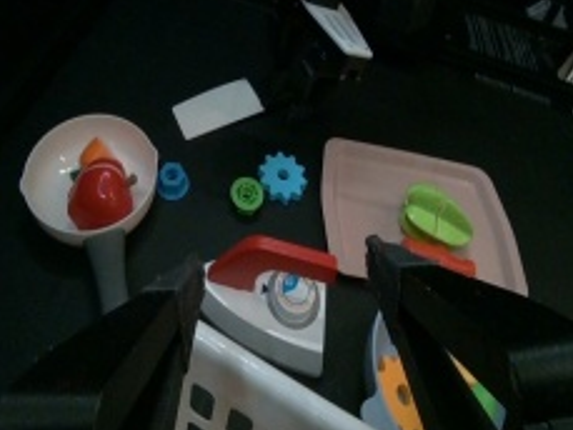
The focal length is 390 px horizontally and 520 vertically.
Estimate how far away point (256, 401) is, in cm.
21.9
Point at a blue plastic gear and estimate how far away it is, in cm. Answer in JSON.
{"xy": [281, 176], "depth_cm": 44.9}
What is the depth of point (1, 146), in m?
0.417
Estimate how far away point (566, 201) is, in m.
0.500
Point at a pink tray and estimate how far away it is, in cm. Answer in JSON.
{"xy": [366, 188], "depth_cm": 45.1}
